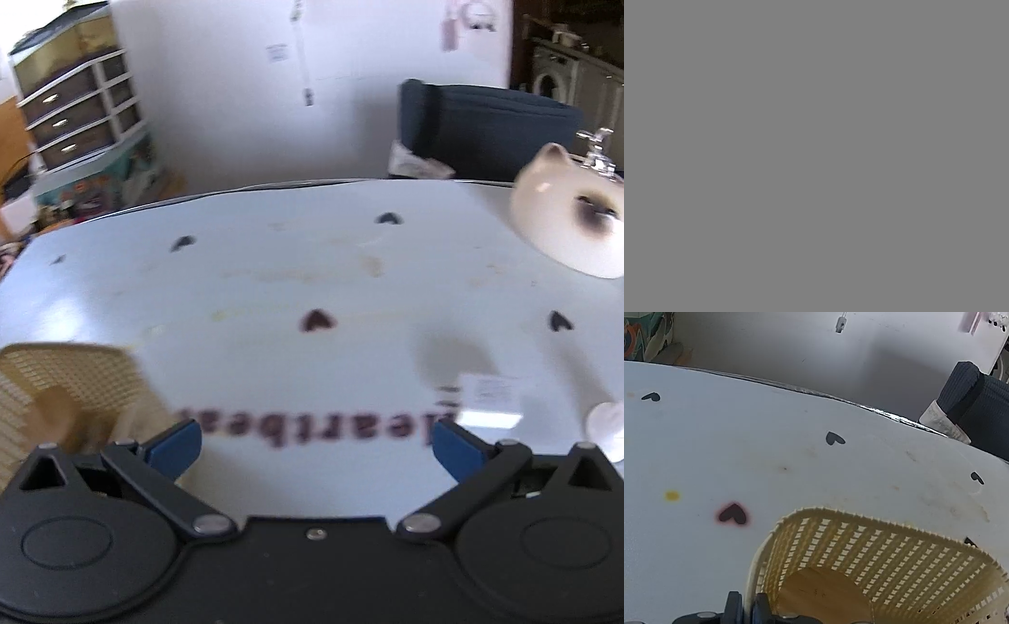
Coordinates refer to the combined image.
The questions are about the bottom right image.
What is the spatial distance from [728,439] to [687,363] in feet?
2.80

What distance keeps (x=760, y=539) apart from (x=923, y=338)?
1.05 m

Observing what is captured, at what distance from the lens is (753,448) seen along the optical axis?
38.5cm

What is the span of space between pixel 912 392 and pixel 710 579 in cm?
113.4

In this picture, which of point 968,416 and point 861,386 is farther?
point 861,386

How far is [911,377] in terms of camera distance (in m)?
1.18

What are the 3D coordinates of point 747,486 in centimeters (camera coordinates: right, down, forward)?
(-6.9, 1.8, 33.7)

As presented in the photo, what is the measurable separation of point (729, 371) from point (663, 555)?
1.02m

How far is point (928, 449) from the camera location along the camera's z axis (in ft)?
1.70

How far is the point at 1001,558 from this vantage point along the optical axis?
1.282ft

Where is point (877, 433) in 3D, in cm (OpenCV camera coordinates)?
(9.2, -5.4, 50.2)

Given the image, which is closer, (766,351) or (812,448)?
(812,448)

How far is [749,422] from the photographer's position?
16.61 inches

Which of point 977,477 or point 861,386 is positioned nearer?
point 977,477

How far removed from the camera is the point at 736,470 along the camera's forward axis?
348 mm

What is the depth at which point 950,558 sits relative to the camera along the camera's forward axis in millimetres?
224

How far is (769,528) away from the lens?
0.997 ft
